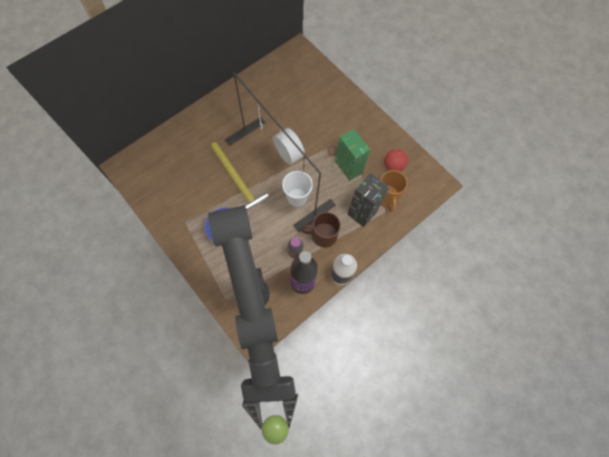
Q: How far away does the bottle at (x=343, y=268) sit from the point where this was shot? Reply in plain English.
A: 1.24 m or so.
Q: Work out how far the hammer at (x=238, y=180) is from the camera's viewpoint. Reply in plain English.
A: Maybe 1.46 m.
Q: Depth of the mug at (x=325, y=228) from the viewer? Reply in plain English.
A: About 1.43 m from the camera.
Q: Check which of the point at (x=416, y=238) and the point at (x=242, y=189) is farther from the camera. Reply in plain English.
A: Farther: the point at (x=416, y=238)
Q: Guess how far the point at (x=323, y=210) is from the lens. Reply in plain English.
A: The point at (x=323, y=210) sits about 1.44 m away.
